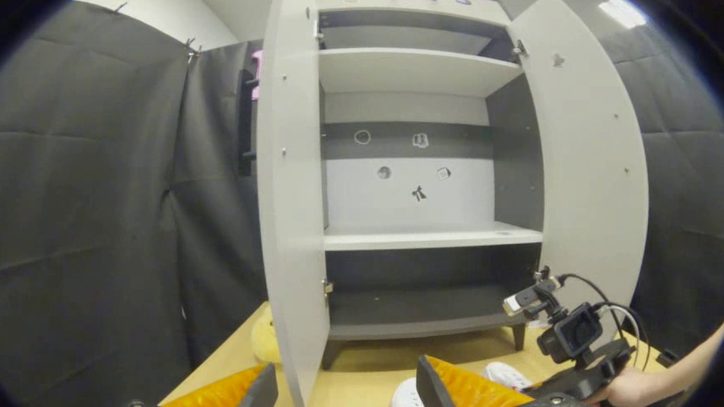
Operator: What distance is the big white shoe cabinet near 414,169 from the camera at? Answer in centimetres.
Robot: Maybe 73.1cm.
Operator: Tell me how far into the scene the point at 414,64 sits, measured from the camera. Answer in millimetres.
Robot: I'd say 567mm.
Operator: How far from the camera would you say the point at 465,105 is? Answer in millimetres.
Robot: Looks like 743mm.
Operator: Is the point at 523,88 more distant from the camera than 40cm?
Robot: yes
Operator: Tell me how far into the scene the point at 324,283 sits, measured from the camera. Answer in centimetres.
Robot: I'd say 44.5cm.
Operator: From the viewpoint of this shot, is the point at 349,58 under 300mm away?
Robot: no
